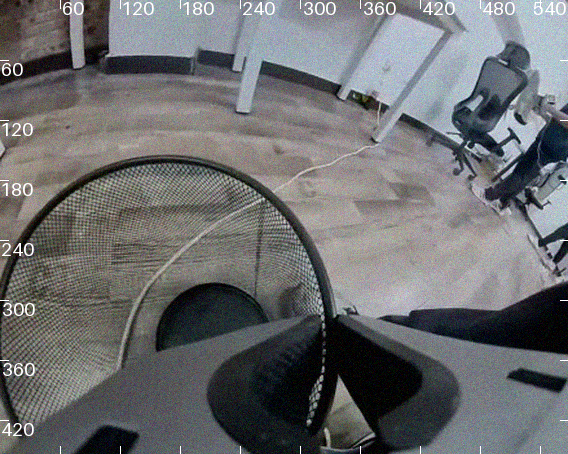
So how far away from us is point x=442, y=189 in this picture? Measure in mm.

979 mm.

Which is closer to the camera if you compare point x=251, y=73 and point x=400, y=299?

Point x=400, y=299.

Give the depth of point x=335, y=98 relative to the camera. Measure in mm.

1190 mm.

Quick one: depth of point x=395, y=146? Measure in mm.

1050 mm.

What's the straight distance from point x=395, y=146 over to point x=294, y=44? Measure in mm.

881 mm.

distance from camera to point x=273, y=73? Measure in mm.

1017 mm.

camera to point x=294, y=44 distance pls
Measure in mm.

885 mm.

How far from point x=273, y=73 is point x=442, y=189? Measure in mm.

1307 mm.

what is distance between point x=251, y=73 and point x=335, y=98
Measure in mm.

864 mm.

